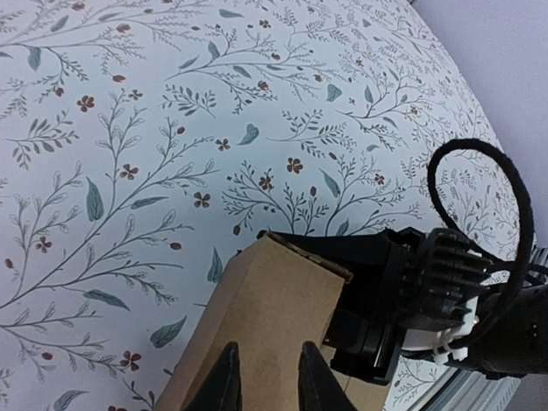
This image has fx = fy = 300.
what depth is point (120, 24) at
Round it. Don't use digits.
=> twenty-five centimetres
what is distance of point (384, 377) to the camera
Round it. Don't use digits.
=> fourteen centimetres
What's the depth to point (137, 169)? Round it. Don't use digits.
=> twenty-two centimetres
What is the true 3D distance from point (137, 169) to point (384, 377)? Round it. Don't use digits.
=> twenty-two centimetres
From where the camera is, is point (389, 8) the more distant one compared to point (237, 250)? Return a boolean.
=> true
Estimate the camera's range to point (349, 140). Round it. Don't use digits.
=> thirty-one centimetres
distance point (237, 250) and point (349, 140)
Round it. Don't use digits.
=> seventeen centimetres
